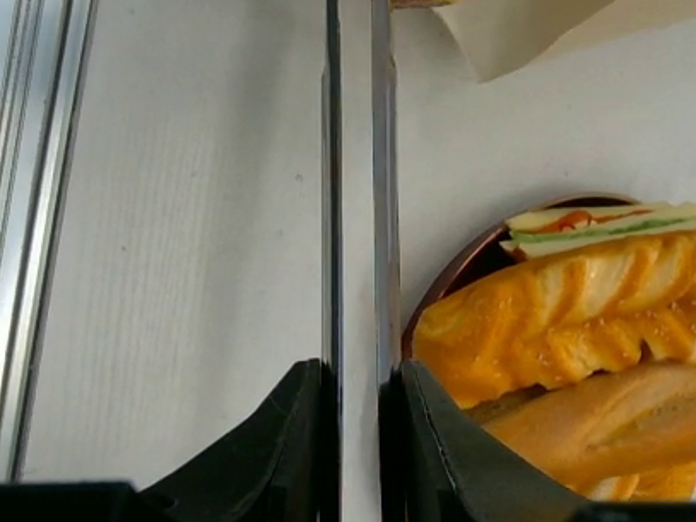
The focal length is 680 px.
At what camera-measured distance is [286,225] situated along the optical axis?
36.8 centimetres

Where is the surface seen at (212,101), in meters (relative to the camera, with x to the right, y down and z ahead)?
(-0.068, -0.080, 0.341)

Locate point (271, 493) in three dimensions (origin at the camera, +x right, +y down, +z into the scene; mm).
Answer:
(-9, 27, 77)

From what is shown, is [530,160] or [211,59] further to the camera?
[530,160]

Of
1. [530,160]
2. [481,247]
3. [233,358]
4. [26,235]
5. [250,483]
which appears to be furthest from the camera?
[530,160]

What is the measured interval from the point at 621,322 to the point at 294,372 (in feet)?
0.995

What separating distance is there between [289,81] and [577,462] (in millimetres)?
265

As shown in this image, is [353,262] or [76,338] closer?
[76,338]

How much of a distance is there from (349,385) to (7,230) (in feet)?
0.661

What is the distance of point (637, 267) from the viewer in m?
0.354

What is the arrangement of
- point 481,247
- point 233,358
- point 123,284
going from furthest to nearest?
point 481,247
point 233,358
point 123,284

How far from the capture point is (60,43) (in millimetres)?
304

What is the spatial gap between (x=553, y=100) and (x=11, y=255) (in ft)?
1.096

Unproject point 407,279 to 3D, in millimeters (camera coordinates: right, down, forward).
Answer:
(36, 12, 409)

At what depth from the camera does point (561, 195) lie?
45.8cm

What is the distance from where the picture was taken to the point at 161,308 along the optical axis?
0.344m

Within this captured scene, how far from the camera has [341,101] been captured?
1.172 feet

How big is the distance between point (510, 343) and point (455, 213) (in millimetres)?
97

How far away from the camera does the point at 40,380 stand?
1.058 feet

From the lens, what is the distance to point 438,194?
1.347 feet

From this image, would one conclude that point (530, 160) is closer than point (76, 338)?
No

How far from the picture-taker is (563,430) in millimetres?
379

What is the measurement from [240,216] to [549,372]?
0.194 meters
